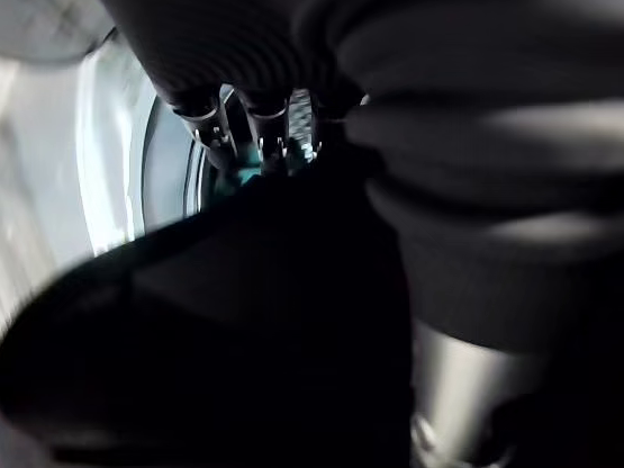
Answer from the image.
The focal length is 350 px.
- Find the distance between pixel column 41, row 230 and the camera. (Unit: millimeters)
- Approximately 371 mm.
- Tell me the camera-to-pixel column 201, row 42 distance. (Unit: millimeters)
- Maybe 74 mm.
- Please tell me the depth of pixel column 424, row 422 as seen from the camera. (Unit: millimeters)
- 76 mm.
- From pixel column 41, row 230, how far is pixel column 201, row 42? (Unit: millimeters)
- Estimated: 399 mm.
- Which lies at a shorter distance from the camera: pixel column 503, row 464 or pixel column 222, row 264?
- Pixel column 503, row 464 is nearer.
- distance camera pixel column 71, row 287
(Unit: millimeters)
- It's 107 mm away.
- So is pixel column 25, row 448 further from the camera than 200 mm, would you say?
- No.
